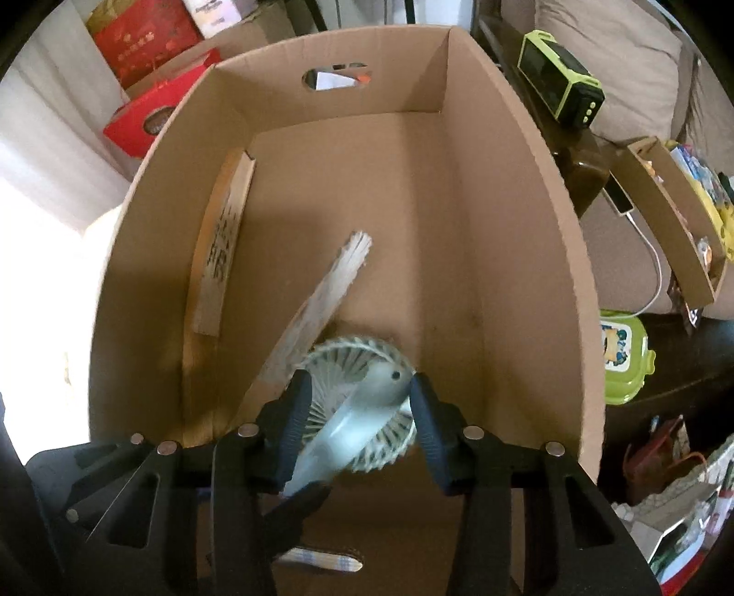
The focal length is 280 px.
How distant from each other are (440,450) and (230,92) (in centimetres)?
32.9

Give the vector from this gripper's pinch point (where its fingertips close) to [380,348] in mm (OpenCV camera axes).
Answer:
(10, -13, 24)

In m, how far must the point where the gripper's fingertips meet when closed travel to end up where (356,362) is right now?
0.028

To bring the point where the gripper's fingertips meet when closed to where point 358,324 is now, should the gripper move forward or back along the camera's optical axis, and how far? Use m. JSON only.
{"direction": "forward", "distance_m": 0.066}

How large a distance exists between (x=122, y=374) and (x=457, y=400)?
214 mm

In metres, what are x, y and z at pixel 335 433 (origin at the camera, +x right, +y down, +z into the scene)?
(-0.011, 0.056, 0.114)

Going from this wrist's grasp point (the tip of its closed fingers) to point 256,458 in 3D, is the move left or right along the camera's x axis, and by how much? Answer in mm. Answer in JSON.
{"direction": "left", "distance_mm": 30}

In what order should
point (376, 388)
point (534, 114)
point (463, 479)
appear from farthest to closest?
point (534, 114), point (376, 388), point (463, 479)

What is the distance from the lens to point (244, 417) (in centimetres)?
18.2

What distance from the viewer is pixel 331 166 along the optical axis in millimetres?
239

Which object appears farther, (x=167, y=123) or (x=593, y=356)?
(x=167, y=123)

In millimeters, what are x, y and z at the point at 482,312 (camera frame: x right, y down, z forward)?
(84, 5, 181)

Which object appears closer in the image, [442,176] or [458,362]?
[458,362]

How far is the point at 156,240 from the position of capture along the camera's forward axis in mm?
153

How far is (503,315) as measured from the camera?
145mm

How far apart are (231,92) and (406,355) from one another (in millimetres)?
298

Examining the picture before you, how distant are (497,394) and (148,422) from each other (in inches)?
8.73

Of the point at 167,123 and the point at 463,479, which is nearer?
the point at 463,479

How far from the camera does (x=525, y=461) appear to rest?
0.064 metres

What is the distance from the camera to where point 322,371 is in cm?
15.6

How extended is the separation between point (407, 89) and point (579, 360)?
0.277 m

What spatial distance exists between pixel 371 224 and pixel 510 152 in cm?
12.3

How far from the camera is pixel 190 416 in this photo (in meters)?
0.168

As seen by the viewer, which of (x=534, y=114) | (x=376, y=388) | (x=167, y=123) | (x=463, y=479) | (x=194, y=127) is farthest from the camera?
(x=534, y=114)

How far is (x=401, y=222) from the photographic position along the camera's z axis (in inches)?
8.32

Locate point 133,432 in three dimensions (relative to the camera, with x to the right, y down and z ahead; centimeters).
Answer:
(-14.1, 8.0, 12.0)

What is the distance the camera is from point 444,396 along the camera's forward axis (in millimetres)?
174
